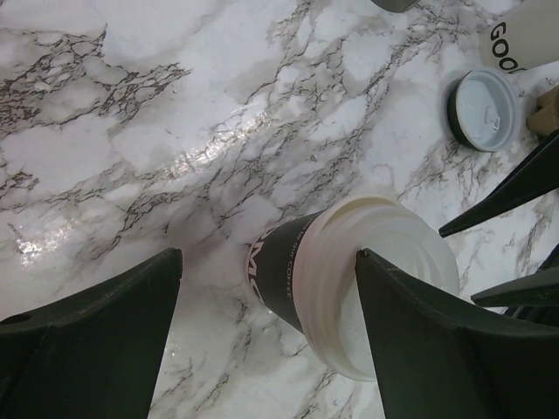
> If you cropped rows off the bottom of the photo one at a time, which of the round white plastic lid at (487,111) or the cup would disappear first?
[A] the cup
[B] the round white plastic lid
B
> After the wrist spins the camera 360 degrees about its viewing axis, where does the round white plastic lid appear, left or right?
[A] left
[B] right
B
> Which way should I slide the picture under the crop box to centre the cup, left or right?
[A] right
[B] left
B
